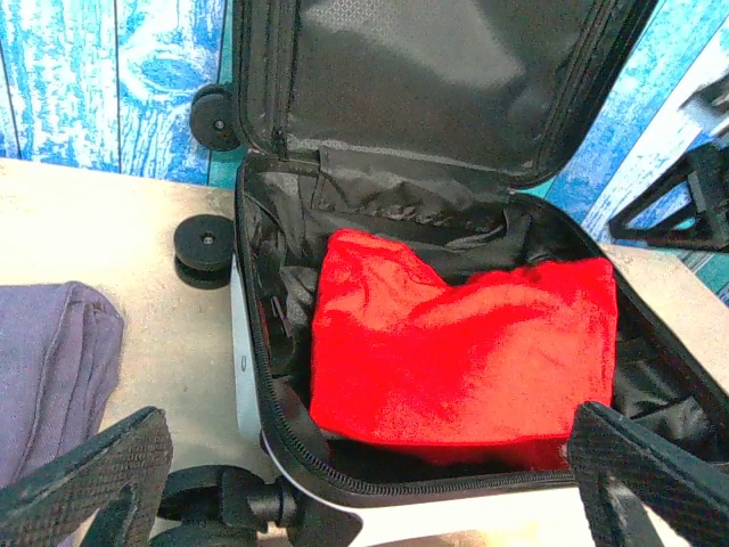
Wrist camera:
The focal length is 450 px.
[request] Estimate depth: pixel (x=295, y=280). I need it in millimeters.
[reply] 396 millimeters
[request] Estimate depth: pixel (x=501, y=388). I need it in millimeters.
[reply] 337 millimeters
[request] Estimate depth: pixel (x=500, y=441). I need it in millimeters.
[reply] 314 millimeters
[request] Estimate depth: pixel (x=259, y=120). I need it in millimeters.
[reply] 410 millimeters
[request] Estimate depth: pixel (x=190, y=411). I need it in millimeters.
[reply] 316 millimeters
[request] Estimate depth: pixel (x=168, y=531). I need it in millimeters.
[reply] 220 millimeters
